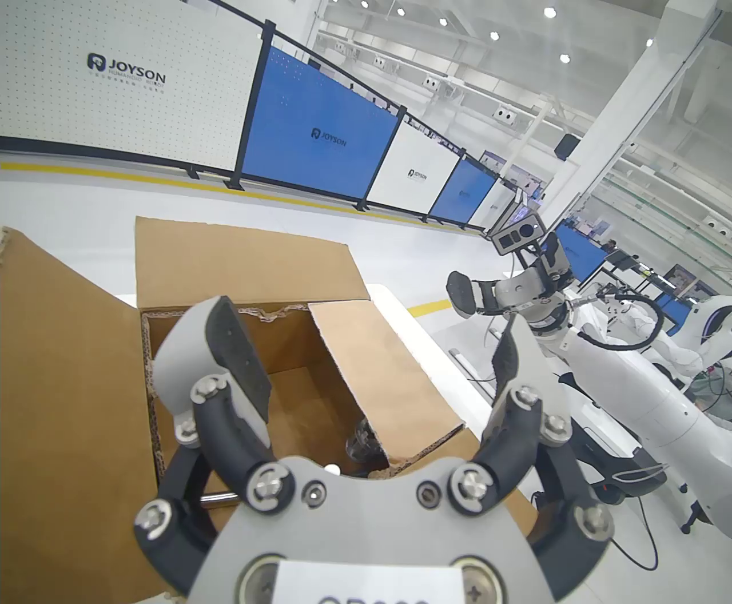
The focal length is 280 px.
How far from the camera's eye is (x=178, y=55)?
151.9 centimetres

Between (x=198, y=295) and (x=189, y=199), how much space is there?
203.3 cm

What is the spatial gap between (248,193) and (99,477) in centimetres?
259.4

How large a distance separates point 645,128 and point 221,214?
8.86 m

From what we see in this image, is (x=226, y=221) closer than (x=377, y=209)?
Yes

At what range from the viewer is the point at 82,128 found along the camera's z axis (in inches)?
58.22

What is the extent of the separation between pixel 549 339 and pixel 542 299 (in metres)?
0.09

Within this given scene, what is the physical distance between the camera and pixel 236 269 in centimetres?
33.9

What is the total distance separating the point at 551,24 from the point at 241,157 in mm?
7974

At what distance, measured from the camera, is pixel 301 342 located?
1.406ft

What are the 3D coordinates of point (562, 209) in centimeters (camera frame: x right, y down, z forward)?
(439.0, -216.3, 621.8)

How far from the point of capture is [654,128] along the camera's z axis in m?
5.48

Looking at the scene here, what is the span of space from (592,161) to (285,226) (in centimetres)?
703.6

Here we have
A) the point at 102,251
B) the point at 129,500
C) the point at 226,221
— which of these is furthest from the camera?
the point at 226,221

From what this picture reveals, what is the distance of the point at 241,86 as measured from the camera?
1.82 metres

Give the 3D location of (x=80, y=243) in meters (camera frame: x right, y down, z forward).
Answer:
(-1.382, -0.272, 1.198)

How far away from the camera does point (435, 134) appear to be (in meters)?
3.20

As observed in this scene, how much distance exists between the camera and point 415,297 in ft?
7.61

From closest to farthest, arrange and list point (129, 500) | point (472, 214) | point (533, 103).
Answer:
point (129, 500), point (472, 214), point (533, 103)

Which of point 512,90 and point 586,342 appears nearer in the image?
point 586,342

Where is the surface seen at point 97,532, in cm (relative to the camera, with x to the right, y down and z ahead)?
(-13.9, 11.6, 12.1)

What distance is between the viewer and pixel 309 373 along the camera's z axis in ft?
1.59

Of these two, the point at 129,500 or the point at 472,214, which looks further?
the point at 472,214
